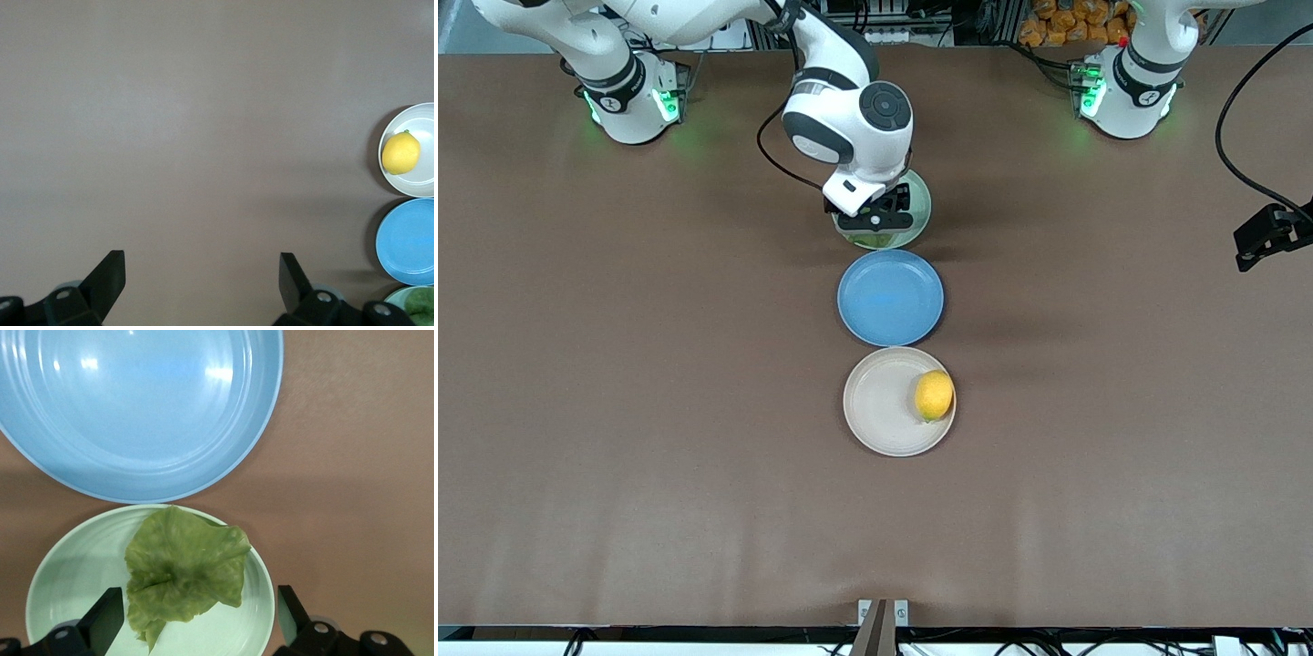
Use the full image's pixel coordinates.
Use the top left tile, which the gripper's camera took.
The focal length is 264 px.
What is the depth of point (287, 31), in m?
0.550
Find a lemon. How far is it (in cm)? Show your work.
Position in the image: (401, 153)
Edges: (392, 136), (409, 170)
Size in pixels = sqrt((409 - 392)^2 + (170 - 136)^2) = 38 px
Physical size ≈ 7.5 cm
Depth = focal length * physical size / size in pixels = 264 * 7.5 / 38 = 52.1 cm
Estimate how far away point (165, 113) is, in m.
0.580
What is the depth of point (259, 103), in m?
0.569
